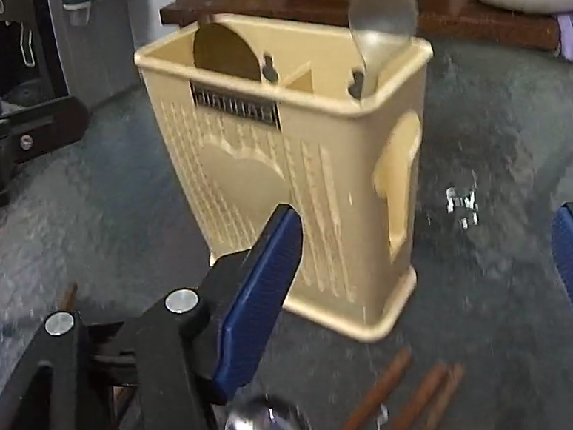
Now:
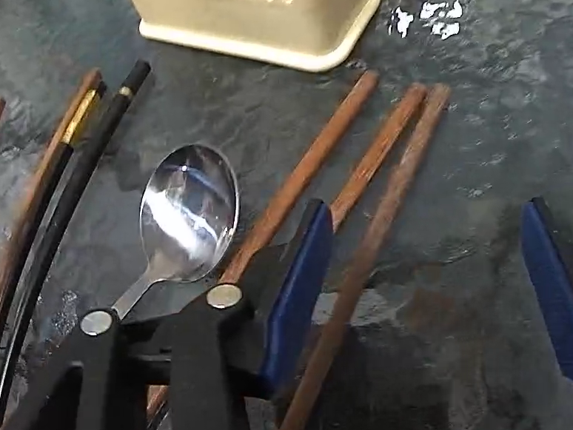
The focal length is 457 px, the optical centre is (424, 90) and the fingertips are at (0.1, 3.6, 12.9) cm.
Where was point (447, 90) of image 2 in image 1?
[464, 368]
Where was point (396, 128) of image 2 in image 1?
[424, 398]
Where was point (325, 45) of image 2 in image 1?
[372, 322]
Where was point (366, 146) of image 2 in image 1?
[400, 407]
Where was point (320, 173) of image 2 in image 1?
[364, 429]
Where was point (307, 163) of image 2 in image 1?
[353, 420]
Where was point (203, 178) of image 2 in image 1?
[283, 423]
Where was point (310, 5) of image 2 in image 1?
[366, 300]
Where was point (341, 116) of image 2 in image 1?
[381, 387]
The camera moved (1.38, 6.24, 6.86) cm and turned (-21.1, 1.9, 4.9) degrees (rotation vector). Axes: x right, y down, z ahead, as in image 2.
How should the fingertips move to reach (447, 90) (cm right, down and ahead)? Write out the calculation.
Match in image 1: (464, 368)
Lens distortion: too large to triangulate
Depth by eye ≈ 18.9 cm
Right of the camera = (x - centre x) * depth / focal length = (447 - 424) * 18.9 / 457 = 1.0 cm
Down from the camera = (y - centre y) * depth / focal length = (90 - 90) * 18.9 / 457 = 0.0 cm
From the fingertips = (right, down, depth) - fingertips = (1.0, 0.0, 18.9) - (0.1, 3.6, 12.9) = (0.9, -3.6, 6.0) cm
Between the fingers? no
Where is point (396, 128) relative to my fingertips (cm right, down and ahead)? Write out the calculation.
Match in image 1: (424, 398)
Lens distortion: too large to triangulate
Depth by eye ≈ 17.6 cm
Right of the camera = (x - centre x) * depth / focal length = (396 - 424) * 17.6 / 457 = -1.1 cm
Down from the camera = (y - centre y) * depth / focal length = (128 - 90) * 17.6 / 457 = 1.5 cm
From the fingertips = (right, down, depth) - fingertips = (-1.1, 1.5, 17.6) - (0.1, 3.6, 12.9) = (-1.2, -2.1, 4.7) cm
Between the fingers? no
